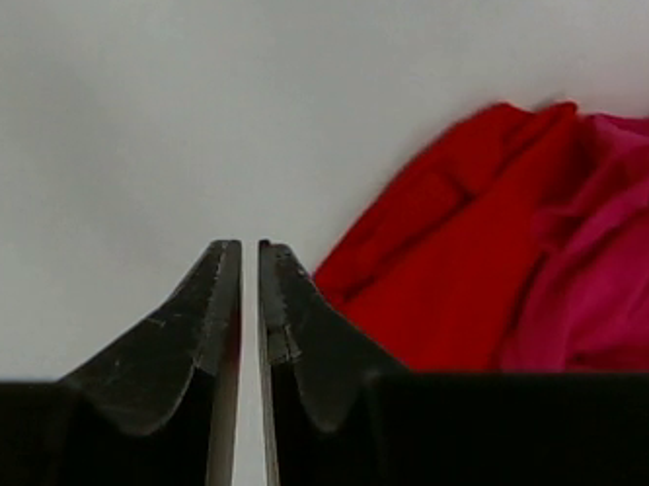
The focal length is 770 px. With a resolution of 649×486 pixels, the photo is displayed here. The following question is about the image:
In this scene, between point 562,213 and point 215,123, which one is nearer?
point 215,123

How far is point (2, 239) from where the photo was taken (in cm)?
32.8

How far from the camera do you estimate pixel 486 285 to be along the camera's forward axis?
1.390ft

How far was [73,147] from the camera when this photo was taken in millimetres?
322

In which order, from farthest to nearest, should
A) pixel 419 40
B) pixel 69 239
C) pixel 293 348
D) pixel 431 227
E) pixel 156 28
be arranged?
pixel 431 227
pixel 419 40
pixel 69 239
pixel 156 28
pixel 293 348

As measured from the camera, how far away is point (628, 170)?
39.1 centimetres

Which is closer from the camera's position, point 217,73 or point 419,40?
point 217,73

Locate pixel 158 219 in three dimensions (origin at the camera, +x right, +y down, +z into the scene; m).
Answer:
(-0.078, -0.011, 0.357)

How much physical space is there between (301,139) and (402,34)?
0.231 ft

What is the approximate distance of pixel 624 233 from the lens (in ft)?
1.408

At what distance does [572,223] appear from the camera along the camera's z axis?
1.339ft

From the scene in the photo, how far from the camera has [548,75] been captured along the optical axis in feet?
1.371

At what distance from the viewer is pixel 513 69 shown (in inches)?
15.98

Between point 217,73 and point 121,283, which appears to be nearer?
point 217,73

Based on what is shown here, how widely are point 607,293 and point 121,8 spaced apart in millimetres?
290

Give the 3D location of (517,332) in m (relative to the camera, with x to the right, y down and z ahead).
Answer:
(0.104, 0.048, 0.439)

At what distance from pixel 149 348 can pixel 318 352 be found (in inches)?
0.78

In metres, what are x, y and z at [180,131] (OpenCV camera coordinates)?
(-0.065, -0.050, 0.341)

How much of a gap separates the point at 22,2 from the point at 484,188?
9.45 inches

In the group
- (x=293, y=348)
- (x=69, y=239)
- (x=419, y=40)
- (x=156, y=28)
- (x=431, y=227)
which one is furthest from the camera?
(x=431, y=227)

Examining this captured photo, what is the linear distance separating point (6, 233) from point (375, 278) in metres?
0.182

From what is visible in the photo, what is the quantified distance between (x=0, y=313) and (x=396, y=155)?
0.682 feet

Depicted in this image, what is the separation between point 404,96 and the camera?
1.262 feet
